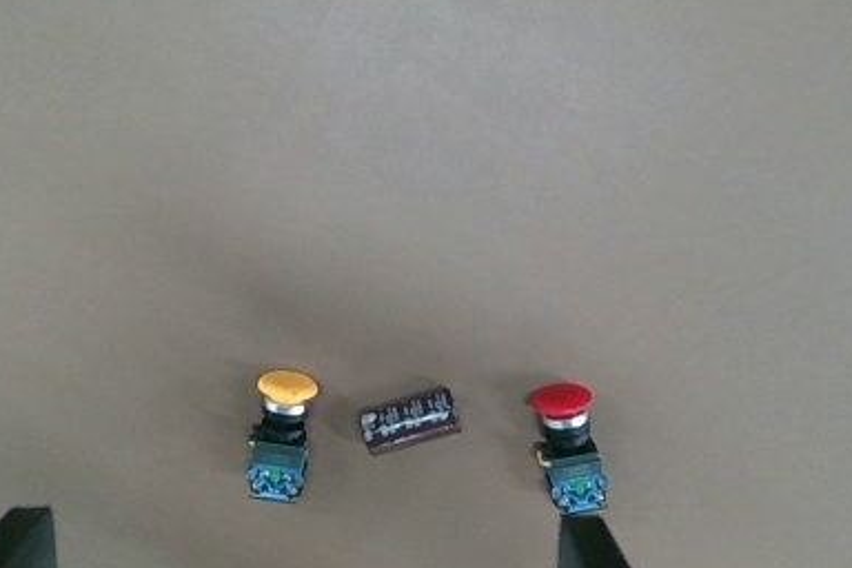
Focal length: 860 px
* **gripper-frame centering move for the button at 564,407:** 138 mm to the right, then 103 mm down
